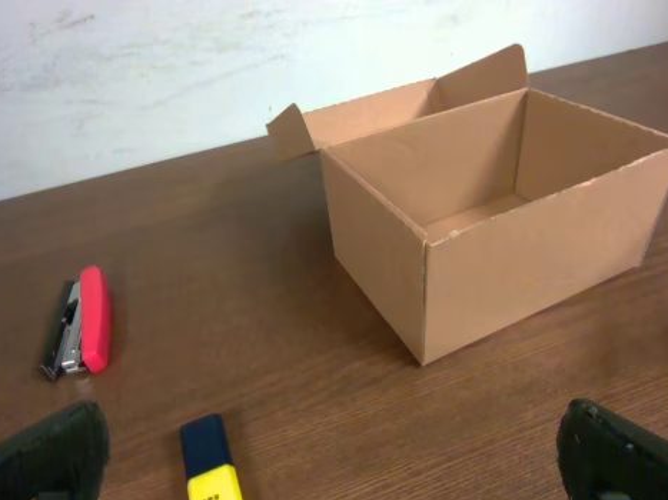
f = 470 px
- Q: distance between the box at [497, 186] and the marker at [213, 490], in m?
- about 0.34 m
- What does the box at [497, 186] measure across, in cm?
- about 22 cm
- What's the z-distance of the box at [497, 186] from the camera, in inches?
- about 17 in
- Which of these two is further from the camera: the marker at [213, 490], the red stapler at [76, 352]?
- the red stapler
